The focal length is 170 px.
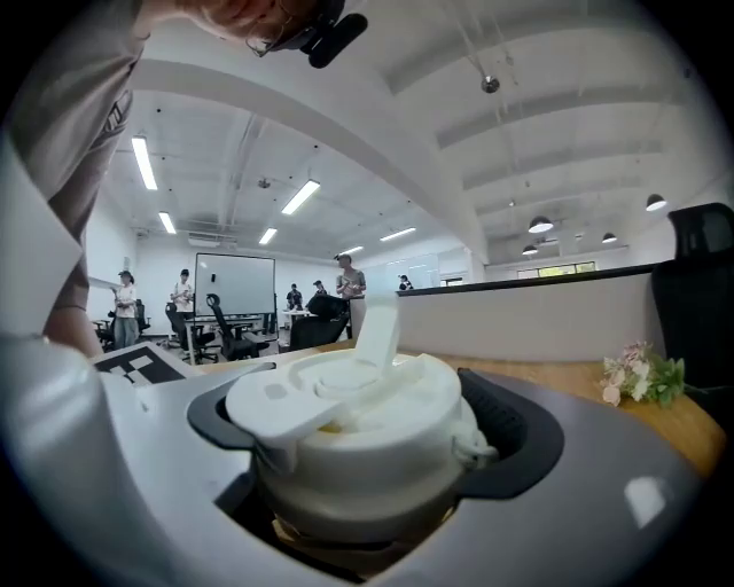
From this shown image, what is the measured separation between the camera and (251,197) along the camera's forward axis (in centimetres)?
358.5

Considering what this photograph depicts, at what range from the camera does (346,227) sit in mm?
6160

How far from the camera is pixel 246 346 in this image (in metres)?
1.801

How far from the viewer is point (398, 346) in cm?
77.7

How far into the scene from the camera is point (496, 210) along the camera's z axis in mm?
4311

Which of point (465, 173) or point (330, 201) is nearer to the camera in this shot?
point (465, 173)

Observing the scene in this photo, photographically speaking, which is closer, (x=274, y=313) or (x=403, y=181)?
(x=403, y=181)

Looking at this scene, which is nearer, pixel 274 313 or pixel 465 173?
pixel 274 313

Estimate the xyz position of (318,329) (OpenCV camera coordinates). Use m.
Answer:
(-0.308, 0.265, 1.060)

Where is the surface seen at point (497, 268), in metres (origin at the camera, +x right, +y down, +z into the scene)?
(4.892, -0.715, 5.588)

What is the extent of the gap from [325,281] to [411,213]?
4.023m

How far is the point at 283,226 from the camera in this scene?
5.391m

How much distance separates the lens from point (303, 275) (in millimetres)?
6206

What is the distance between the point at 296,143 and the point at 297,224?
3.255 metres

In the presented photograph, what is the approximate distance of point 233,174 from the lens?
2451mm

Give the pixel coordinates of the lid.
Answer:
(354, 400)

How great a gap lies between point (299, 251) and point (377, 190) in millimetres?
3694

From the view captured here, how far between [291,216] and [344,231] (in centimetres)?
213.2
